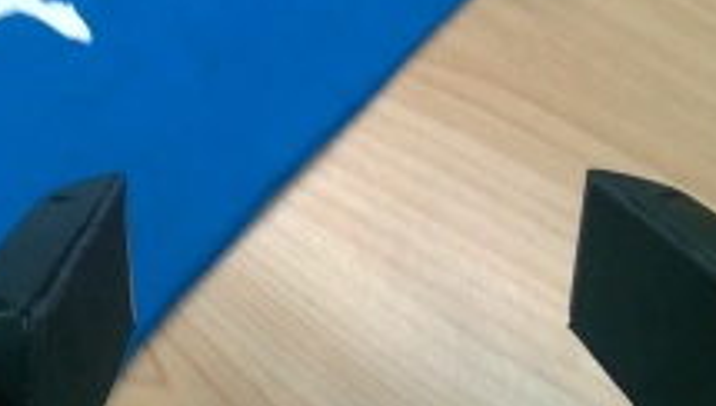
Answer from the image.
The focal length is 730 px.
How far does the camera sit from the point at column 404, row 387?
0.171 m.
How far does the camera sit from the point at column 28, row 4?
0.209 m.
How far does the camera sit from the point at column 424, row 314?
0.181 m.
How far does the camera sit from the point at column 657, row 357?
0.086 m.
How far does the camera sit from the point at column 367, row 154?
0.202 m.
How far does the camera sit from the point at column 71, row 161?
0.185 m.
